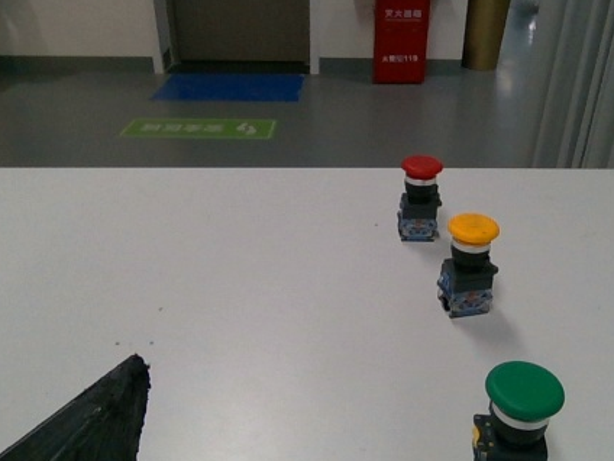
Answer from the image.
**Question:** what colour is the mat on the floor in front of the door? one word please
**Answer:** blue

**Question:** If you measured from the camera, would the green-capped switch at column 516, row 431 or the white table at column 158, row 296 be closer?
**Answer:** the green-capped switch

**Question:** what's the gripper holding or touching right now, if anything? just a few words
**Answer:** nothing that can be seen

**Question:** Find the distance between the green-capped switch at column 516, row 431 and the yellow button at column 469, row 264.
**Answer:** around 6.6 in

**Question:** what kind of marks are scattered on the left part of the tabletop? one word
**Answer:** specks

